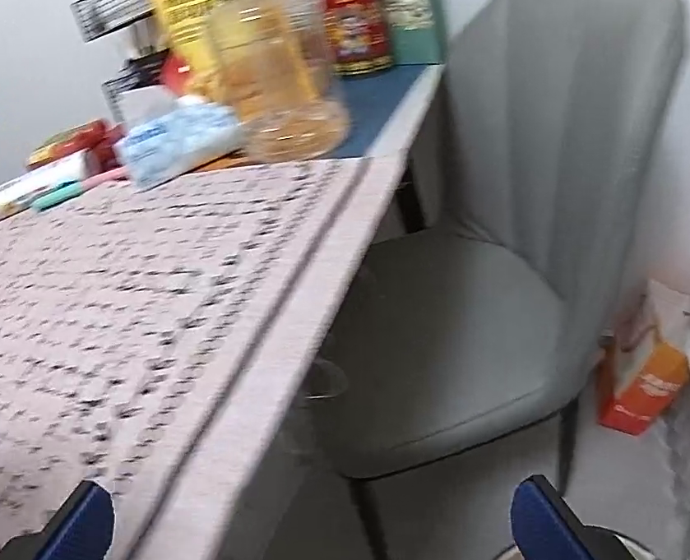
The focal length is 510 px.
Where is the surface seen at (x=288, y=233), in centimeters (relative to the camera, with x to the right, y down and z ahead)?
(-4.4, -3.6, 39.1)

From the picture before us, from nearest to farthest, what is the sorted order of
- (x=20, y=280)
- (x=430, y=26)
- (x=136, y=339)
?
1. (x=136, y=339)
2. (x=20, y=280)
3. (x=430, y=26)

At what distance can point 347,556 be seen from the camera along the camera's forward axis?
88.1 cm

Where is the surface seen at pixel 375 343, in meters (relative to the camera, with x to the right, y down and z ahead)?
(0.043, 0.088, 0.707)

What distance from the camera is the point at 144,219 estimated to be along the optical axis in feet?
1.580

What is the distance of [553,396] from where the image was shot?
59.1 centimetres

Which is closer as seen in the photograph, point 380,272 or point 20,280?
point 20,280

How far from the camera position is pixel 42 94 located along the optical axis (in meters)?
1.152

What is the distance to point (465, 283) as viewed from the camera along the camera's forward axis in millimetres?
775

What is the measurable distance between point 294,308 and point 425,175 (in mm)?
688

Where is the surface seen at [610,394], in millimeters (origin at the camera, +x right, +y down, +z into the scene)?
(575, 229, 961)

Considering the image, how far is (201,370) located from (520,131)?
631 mm

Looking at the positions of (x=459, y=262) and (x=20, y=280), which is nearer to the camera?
(x=20, y=280)

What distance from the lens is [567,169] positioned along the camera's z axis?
2.093 feet

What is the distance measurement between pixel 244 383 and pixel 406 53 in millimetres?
690

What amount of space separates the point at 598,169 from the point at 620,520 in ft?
2.304

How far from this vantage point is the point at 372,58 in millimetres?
753

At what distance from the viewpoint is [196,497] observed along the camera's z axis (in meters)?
0.213

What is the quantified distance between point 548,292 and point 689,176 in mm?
420

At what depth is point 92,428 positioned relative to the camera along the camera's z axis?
259 millimetres

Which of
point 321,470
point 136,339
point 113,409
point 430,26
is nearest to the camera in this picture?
point 113,409

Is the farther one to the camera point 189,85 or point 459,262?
point 459,262

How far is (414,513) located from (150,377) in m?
0.799
